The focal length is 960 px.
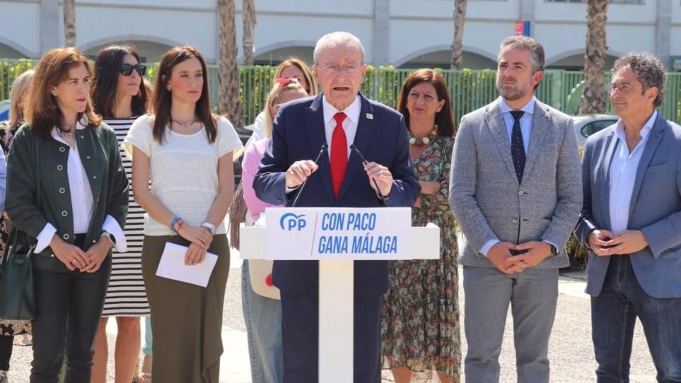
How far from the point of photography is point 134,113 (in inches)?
242

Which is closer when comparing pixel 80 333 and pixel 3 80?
pixel 80 333

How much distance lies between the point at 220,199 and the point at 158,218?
350 mm

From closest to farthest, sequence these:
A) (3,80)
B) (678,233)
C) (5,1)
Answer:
(678,233) < (3,80) < (5,1)

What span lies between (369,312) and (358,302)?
2.8 inches

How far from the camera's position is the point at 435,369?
574 centimetres

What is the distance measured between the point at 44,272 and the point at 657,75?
11.1 feet

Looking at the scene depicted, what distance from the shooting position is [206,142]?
209 inches

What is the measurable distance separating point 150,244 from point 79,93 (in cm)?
90

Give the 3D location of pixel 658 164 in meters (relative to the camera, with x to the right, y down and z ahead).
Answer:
(1.65, -0.14, 4.96)

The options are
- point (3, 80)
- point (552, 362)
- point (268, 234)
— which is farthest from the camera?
point (3, 80)

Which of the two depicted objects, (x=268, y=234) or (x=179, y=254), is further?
(x=179, y=254)

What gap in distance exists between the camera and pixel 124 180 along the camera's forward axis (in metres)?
5.37

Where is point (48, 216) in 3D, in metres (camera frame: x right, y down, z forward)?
(-1.52, 0.13, 5.00)

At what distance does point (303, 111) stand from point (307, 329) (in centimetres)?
103

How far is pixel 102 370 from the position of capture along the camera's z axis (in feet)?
18.8

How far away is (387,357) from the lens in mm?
5783

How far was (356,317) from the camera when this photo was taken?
4.31m

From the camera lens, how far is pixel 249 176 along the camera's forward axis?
17.6ft

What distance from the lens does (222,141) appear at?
210 inches

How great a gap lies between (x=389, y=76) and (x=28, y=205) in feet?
73.5

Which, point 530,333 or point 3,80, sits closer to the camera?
point 530,333

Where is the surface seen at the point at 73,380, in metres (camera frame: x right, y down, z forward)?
(-1.40, 0.99, 5.03)
